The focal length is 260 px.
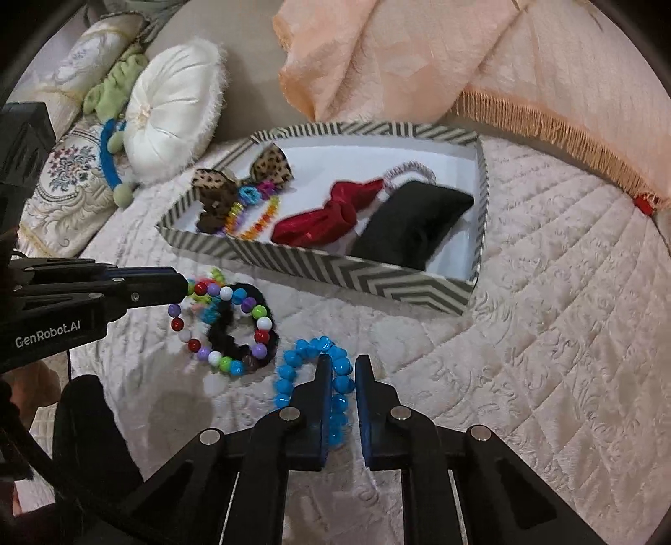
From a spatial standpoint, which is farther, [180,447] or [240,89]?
[240,89]

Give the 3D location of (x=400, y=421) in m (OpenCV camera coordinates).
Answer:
(0.020, 0.039, 0.073)

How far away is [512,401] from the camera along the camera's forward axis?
4.54 inches

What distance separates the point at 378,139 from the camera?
28.7cm

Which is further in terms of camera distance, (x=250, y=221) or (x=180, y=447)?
(x=250, y=221)

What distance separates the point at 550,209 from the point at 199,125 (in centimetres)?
58.8

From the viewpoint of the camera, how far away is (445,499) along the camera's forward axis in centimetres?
4.2

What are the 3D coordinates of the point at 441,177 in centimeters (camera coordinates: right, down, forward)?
(11.0, -12.7, 23.7)

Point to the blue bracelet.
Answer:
(313, 380)

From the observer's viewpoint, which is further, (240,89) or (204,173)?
(240,89)

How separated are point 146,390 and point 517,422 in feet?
0.878

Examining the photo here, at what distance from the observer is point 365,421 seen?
0.079 m

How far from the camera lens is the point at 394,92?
296mm

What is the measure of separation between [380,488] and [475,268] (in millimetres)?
131

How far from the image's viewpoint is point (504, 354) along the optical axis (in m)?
0.132

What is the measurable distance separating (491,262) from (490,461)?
15.8 centimetres

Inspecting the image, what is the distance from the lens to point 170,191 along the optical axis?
0.400 metres

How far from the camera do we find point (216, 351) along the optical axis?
160mm
